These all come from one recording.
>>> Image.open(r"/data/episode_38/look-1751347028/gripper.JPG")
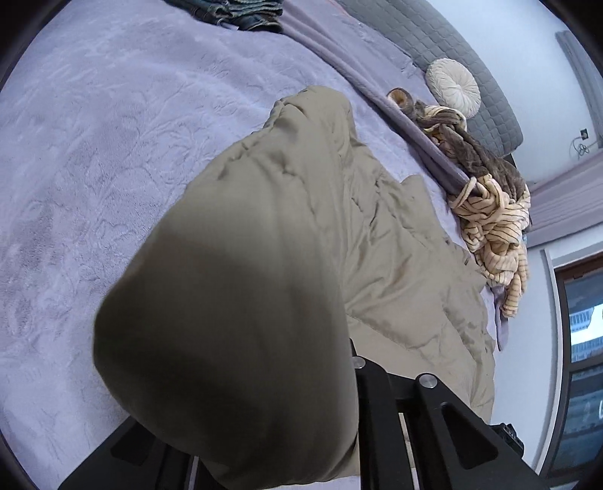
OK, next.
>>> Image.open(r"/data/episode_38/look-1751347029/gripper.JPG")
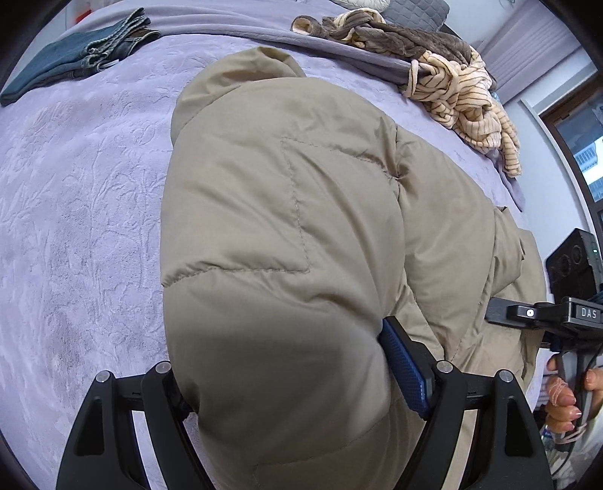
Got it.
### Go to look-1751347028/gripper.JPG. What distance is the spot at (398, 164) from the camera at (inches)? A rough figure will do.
15

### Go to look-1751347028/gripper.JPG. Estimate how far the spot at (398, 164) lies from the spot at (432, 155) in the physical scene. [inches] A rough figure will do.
6

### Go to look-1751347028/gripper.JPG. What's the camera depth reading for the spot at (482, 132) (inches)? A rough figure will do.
38

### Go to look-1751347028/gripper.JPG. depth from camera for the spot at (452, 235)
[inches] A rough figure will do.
18

